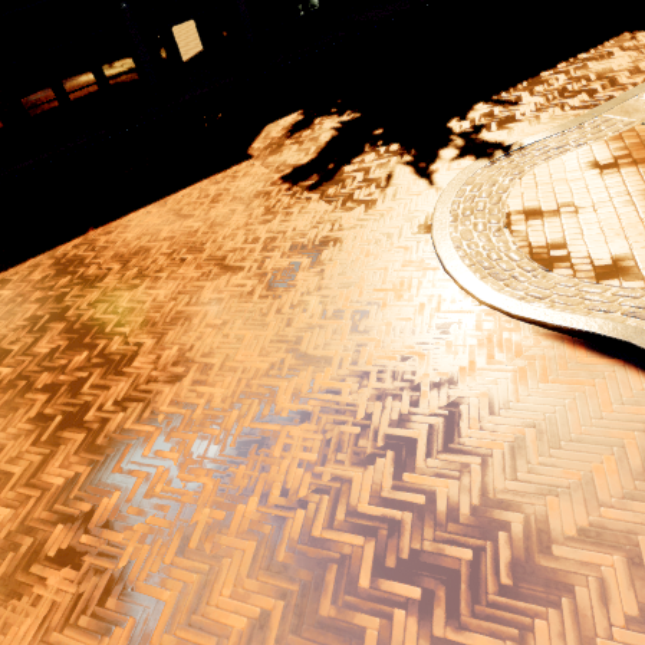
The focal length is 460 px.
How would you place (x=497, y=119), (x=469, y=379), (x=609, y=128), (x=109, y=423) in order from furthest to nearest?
(x=497, y=119) → (x=609, y=128) → (x=109, y=423) → (x=469, y=379)

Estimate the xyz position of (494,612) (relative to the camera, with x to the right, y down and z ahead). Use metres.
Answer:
(1.11, 1.90, 3.27)

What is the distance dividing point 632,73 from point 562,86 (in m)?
1.14

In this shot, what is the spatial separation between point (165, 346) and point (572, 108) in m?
8.17

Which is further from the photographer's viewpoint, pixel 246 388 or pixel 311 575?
pixel 246 388

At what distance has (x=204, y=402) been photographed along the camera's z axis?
5054mm

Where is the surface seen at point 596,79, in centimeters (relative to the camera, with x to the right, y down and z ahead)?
(521, -469, 933)

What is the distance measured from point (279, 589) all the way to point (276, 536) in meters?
0.40

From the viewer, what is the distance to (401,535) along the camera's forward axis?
146 inches

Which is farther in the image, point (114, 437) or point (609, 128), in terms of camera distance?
point (609, 128)

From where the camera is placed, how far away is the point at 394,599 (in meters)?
3.40

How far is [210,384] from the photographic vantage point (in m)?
5.25

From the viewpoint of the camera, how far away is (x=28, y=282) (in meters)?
8.04

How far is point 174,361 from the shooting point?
566 centimetres

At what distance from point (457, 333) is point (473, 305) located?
1.61ft

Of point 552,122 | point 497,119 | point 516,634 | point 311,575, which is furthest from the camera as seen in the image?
point 497,119

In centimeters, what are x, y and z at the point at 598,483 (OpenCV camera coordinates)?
(204, 120, 378)

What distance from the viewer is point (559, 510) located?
3.68 m

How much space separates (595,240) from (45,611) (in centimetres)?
677

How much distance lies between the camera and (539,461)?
13.0ft

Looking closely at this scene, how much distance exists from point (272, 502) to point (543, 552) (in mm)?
2062

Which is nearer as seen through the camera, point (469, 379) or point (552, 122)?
point (469, 379)

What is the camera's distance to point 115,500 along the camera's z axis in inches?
171
